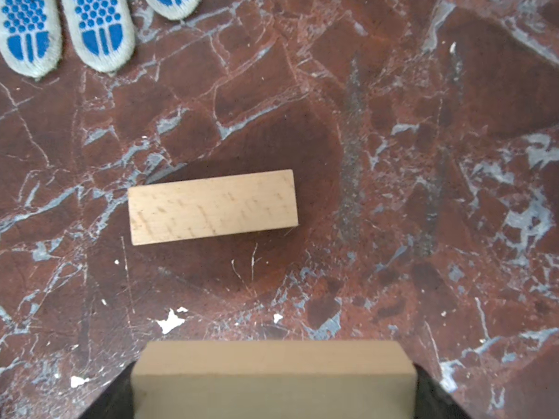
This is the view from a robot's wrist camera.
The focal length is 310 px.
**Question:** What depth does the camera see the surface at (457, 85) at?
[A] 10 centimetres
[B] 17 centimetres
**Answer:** [B] 17 centimetres

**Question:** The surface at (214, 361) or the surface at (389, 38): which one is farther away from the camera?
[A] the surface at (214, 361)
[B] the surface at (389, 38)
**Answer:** [B] the surface at (389, 38)

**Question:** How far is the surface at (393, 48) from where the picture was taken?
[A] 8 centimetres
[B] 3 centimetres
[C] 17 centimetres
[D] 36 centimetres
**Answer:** [C] 17 centimetres

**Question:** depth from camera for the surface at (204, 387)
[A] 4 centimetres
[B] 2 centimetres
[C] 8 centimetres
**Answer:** [C] 8 centimetres

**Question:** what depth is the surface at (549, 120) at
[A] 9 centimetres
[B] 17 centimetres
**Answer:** [B] 17 centimetres

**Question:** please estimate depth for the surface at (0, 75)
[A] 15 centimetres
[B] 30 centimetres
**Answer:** [A] 15 centimetres

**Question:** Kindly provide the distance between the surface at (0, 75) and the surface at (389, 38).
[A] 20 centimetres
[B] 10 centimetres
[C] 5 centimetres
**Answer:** [A] 20 centimetres

